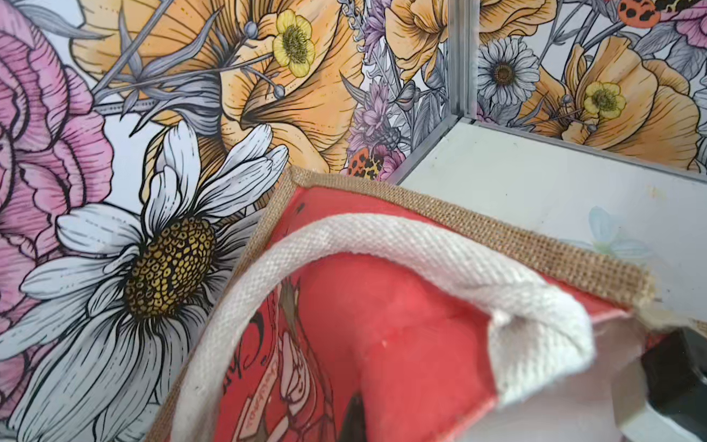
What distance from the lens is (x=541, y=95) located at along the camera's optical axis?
2.028 ft

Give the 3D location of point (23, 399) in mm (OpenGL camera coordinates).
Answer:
(-269, -137, -319)

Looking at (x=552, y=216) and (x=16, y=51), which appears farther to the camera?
(x=552, y=216)

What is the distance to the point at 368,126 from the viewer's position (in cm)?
53.7

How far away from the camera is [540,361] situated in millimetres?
73

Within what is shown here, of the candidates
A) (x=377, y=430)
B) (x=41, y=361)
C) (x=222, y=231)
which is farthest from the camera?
(x=222, y=231)

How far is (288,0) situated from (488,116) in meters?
0.481

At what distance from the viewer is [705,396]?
0.136m

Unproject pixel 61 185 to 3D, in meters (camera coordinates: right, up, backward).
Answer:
(-0.220, 0.025, -0.288)

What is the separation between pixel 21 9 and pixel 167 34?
0.292 ft

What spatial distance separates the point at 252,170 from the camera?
0.411 metres

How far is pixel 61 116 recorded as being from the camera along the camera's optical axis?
0.898 ft

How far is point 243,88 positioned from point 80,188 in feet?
0.532

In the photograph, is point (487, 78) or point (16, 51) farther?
point (487, 78)

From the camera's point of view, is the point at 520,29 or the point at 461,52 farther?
the point at 461,52

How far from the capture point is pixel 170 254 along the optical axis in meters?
0.371

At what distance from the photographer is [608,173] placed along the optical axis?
1.660 feet

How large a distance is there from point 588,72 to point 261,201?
0.534 metres

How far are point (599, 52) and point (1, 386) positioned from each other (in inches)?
30.42

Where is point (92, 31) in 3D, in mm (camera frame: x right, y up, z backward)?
(-187, 129, -270)

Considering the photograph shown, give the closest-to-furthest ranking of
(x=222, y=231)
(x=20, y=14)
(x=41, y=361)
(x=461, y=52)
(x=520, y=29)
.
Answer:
(x=20, y=14) → (x=41, y=361) → (x=222, y=231) → (x=520, y=29) → (x=461, y=52)

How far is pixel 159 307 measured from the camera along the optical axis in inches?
15.07

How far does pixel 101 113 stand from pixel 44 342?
0.598ft
